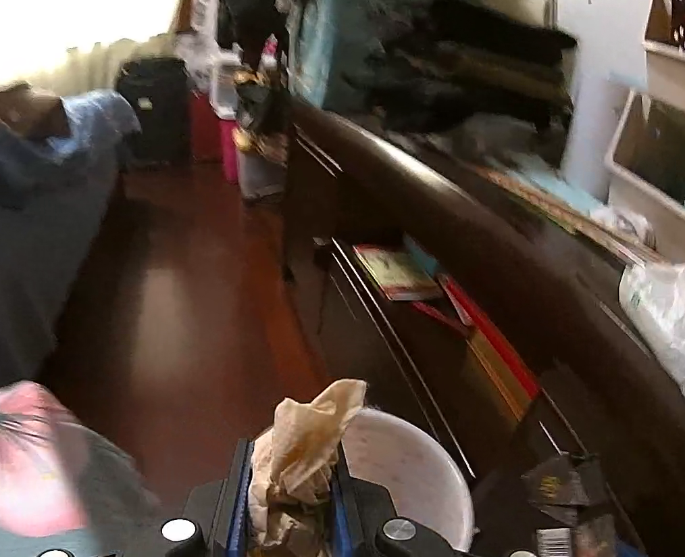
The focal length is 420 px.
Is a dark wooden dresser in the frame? yes
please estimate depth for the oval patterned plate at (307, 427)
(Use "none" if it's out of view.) none
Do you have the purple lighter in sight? no
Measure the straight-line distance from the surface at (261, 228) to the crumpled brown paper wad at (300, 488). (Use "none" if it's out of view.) around 176.8 cm
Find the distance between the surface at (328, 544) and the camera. around 8.3 cm
